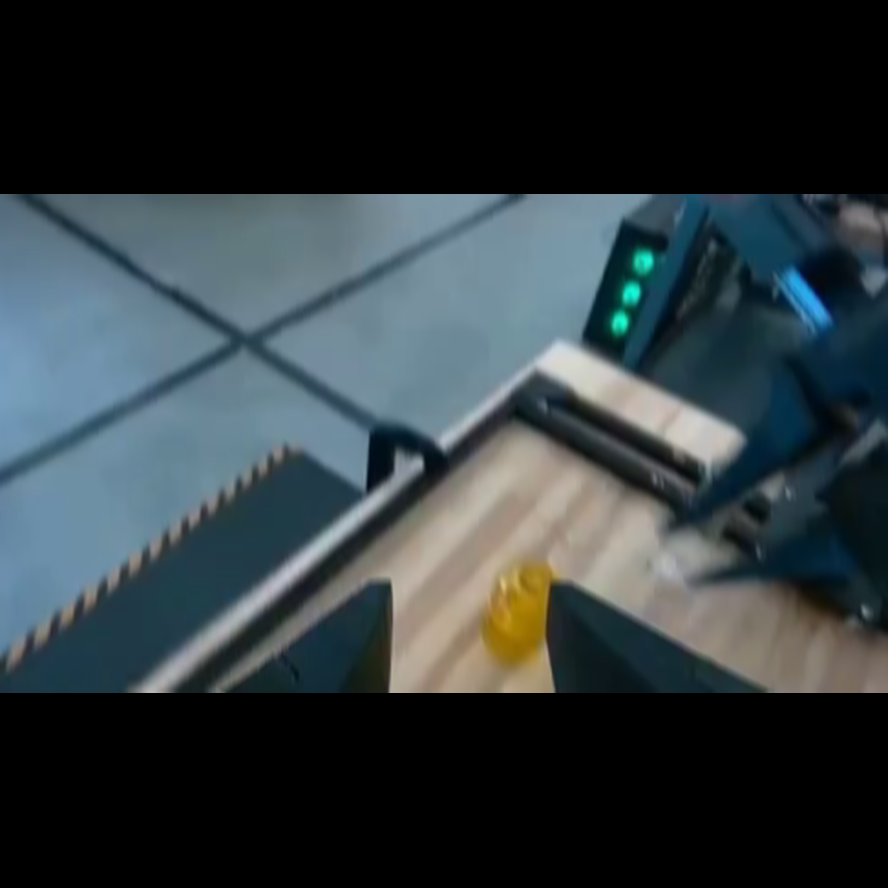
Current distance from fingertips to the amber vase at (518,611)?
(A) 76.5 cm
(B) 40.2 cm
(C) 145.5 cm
B
